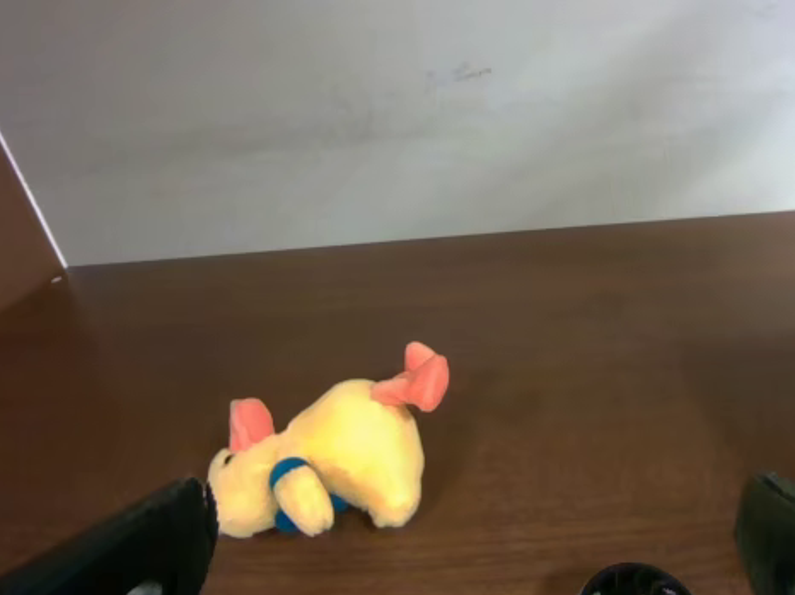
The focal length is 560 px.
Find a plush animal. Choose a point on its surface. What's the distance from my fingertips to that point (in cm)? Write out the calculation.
Where the fingertips would meet: at (474, 504), depth ≈ 9.5 cm
Plush animal: at (343, 461), depth ≈ 28.8 cm
Forward = object depth - fingertip depth = 28.8 - 9.5 = 19.3 cm
Right of the fingertips ≈ -7.0 cm
Down from the fingertips ≈ 4.6 cm
Total distance = √(forward² + right² + down²) = √(19.3² + (-7.0)² + 4.6²) = 21.0 cm
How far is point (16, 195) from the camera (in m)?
0.62
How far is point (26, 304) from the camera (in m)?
0.60
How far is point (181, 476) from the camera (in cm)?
34.6
